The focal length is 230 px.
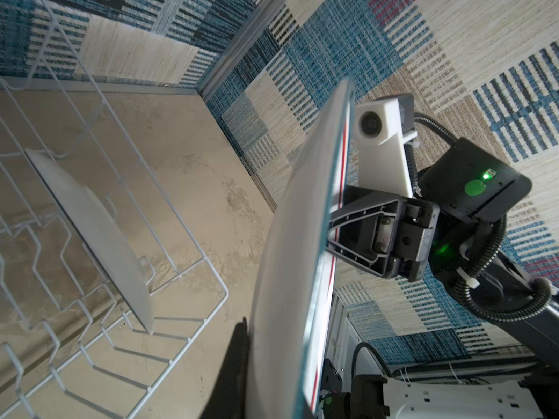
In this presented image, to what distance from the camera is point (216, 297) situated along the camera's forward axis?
0.429 metres

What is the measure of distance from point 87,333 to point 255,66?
0.647 meters

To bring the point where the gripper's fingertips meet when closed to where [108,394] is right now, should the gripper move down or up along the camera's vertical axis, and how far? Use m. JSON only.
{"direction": "down", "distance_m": 0.152}

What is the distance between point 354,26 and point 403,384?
26.37 inches

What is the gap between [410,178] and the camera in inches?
8.95

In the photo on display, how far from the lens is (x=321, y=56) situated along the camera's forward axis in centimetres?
56.6

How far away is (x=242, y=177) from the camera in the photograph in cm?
65.1

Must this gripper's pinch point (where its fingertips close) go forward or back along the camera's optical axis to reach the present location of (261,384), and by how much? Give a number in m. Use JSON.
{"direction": "back", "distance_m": 0.030}

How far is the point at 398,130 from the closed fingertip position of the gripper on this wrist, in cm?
19.0

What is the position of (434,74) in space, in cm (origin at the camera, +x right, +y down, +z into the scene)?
(31.7, -26.1, 50.5)

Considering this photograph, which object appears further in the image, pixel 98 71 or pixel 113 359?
pixel 98 71

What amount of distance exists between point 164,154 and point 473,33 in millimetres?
636

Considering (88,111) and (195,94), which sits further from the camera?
(195,94)

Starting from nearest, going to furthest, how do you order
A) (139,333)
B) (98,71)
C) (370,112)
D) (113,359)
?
(370,112) < (113,359) < (139,333) < (98,71)

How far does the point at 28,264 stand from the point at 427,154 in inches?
28.19

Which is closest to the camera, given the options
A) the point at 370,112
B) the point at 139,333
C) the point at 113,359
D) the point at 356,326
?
the point at 370,112

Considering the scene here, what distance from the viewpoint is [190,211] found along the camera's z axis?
0.457 m

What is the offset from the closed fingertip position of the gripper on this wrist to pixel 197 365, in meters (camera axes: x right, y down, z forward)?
(-0.117, 0.172, 0.258)

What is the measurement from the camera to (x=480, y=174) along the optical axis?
23.2cm

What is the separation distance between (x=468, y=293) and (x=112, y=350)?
1.343 feet

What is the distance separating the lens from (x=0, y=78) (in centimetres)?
27.2

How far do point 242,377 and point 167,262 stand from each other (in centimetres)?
36.3

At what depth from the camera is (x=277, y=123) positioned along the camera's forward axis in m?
0.664

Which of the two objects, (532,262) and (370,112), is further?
(532,262)

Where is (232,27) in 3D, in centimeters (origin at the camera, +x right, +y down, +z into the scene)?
(-11.8, -42.6, 56.4)

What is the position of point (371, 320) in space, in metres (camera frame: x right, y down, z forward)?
(0.283, 0.323, 0.774)

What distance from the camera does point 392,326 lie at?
2.473 feet
